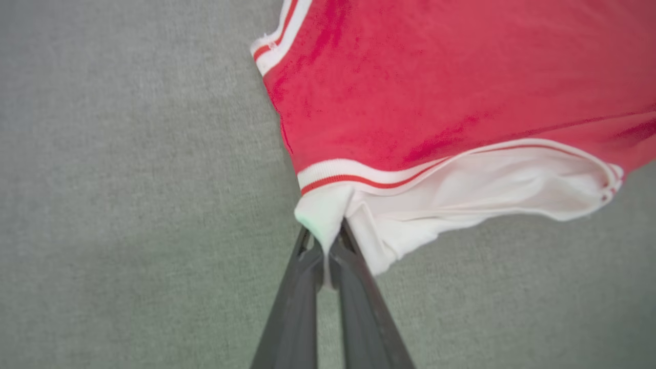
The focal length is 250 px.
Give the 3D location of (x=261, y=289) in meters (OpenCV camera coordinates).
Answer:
(-0.035, 0.060, 0.132)

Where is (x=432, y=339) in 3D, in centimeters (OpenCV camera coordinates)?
(5.7, 8.9, 13.3)

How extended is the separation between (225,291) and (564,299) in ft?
0.627

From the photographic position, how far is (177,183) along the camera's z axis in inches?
5.51

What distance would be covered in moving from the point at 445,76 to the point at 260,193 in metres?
0.135

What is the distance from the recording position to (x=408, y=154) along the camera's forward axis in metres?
0.143

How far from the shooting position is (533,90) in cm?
15.8

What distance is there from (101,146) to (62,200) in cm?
3.8

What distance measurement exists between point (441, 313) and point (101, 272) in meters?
0.185

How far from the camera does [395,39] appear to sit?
160 millimetres

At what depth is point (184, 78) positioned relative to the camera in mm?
155

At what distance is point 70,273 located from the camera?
0.424 ft

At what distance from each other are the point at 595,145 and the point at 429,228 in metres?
0.121

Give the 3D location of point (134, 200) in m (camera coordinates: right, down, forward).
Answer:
(-0.108, 0.014, 0.138)

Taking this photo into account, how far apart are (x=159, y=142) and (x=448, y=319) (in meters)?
0.192

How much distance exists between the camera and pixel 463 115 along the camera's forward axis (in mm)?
152

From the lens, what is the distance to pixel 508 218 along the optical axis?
0.459 feet

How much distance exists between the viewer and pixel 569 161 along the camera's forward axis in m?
0.144
